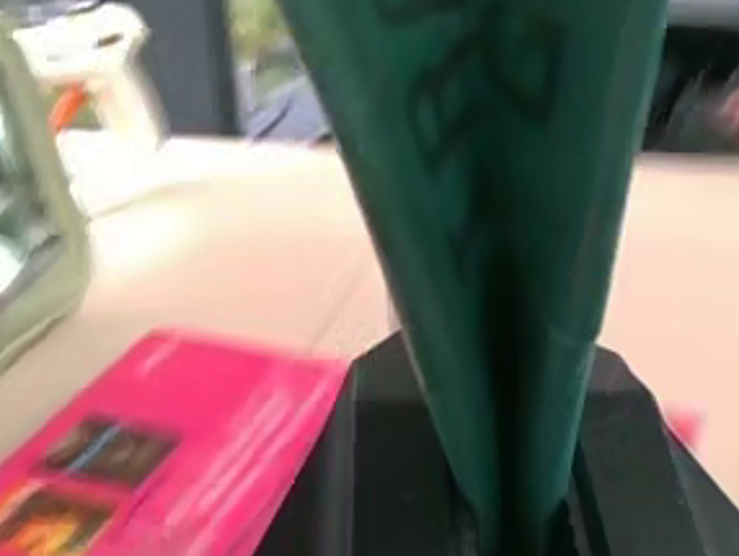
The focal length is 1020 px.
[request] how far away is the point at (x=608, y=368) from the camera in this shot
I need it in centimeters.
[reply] 7.7 cm
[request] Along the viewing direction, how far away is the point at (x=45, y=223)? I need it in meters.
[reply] 0.489 m
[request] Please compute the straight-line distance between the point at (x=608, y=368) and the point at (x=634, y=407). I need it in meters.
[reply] 0.004 m
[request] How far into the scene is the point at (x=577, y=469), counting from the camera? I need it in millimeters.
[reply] 69 mm
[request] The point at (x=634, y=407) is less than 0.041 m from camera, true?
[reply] no
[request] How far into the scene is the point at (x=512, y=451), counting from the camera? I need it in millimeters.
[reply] 66 mm
